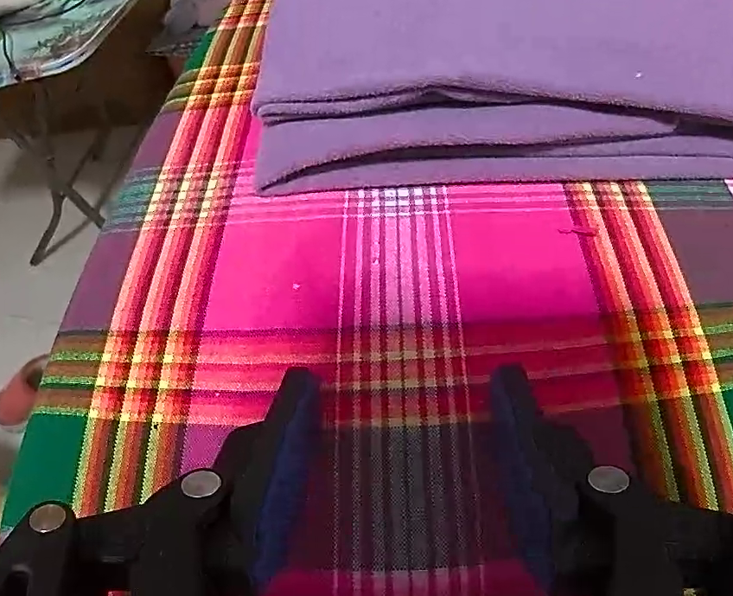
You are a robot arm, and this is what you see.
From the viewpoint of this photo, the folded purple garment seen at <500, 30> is 0.158 m away.
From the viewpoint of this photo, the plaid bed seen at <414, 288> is 0.147 m away.
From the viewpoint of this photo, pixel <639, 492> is 0.071 m away.
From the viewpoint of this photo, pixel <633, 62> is 0.147 m away.
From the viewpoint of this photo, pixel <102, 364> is 0.141 m away.
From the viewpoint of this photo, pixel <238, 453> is 0.092 m away.
